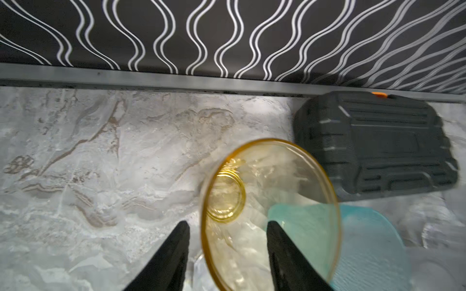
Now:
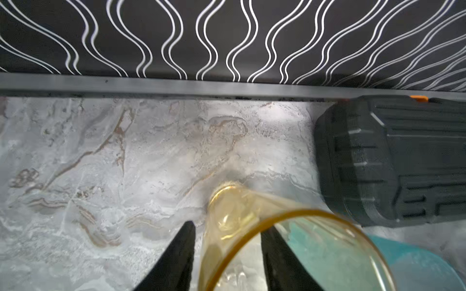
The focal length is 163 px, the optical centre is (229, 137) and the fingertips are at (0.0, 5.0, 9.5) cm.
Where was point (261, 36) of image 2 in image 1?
[246, 36]
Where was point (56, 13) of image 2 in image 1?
[52, 7]
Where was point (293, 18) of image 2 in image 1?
[274, 20]
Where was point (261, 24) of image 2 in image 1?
[245, 25]
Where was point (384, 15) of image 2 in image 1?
[350, 21]
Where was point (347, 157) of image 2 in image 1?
[319, 144]
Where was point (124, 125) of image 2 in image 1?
[118, 115]
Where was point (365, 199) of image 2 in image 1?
[332, 177]
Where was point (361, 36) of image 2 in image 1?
[332, 39]
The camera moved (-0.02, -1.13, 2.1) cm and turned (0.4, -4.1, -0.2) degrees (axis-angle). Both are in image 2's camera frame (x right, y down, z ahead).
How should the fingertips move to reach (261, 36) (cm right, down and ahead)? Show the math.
Match in image 1: (246, 36)
Lens distortion: small
Corrected for the turn = (246, 36) rotated by (-0.4, 4.1, 0.2) degrees = (258, 37)
Parallax in x = 258 - 261 = -3 px, too small to triangulate
Depth ≈ 19.1 cm
Right of the camera ≈ 3.7 cm
Down from the camera ≈ -11.0 cm
Offset = (right, down, depth) - fingertips = (3.7, -11.0, 19.1) - (0.0, 5.0, 9.5) = (3.7, -16.0, 9.6) cm
Between the fingers? no
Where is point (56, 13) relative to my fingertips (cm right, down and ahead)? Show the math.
Match in image 1: (52, 7)
Lens distortion: small
Corrected for the turn = (52, 7) rotated by (-0.4, 4.1, 0.2) degrees = (77, 17)
Parallax in x = 77 - 56 = 21 px
Pixels from centre = 77 - 229 = -152 px
Depth = (focal length * move right - pixels from centre * move ahead) / parallax = (163 * (-0.02) - (-152) * 2.1) / 21 = (-3.26 - (-319.2)) / 21 = 315.94 / 21 = 15.0 cm
Right of the camera ≈ -16.0 cm
Down from the camera ≈ -10.7 cm
Offset = (right, down, depth) - fingertips = (-16.0, -10.7, 15.0) - (0.0, 5.0, 9.5) = (-16.0, -15.7, 5.5) cm
Between the fingers? no
